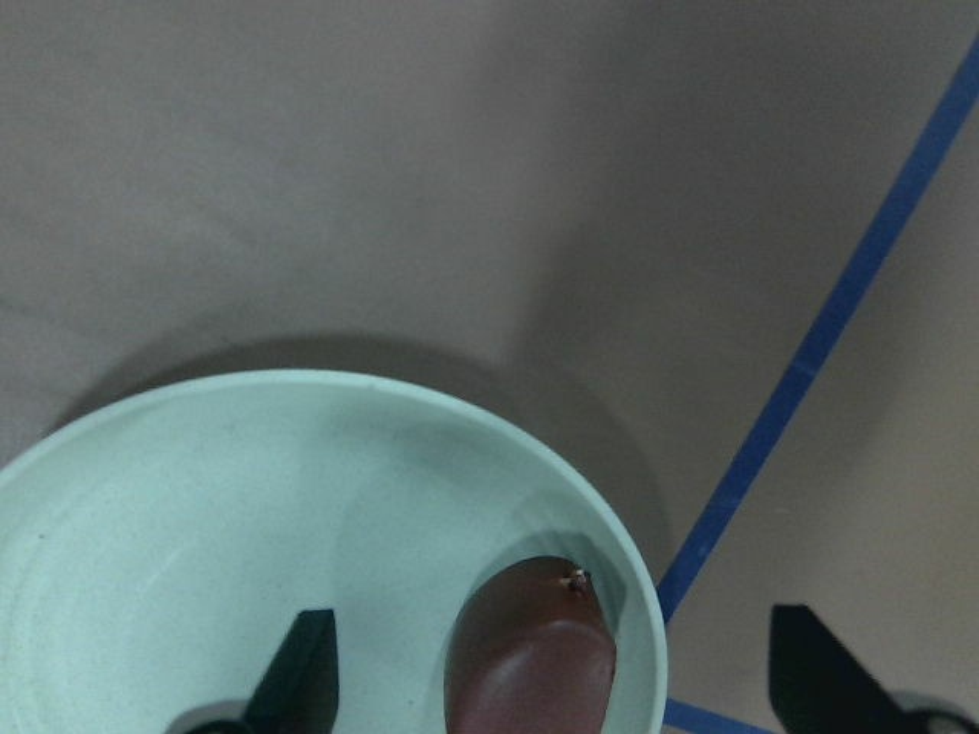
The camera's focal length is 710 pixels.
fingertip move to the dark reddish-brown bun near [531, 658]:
Left 0.1in, down 0.6in, forward 0.6in.
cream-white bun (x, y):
Not in this picture.
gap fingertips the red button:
Red button not found.
